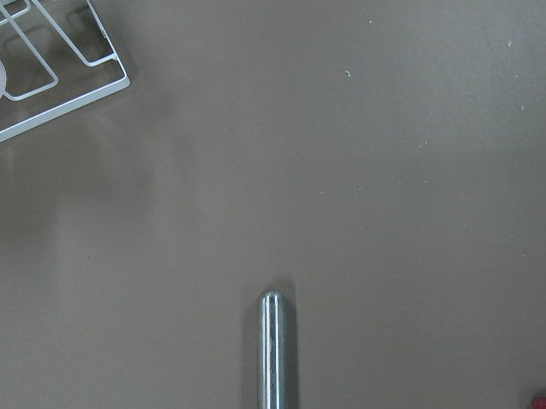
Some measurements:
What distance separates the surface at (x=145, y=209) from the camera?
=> 417 mm
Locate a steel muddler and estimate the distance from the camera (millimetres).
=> (x=272, y=374), 379 mm
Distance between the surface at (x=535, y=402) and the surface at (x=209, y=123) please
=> 381 mm
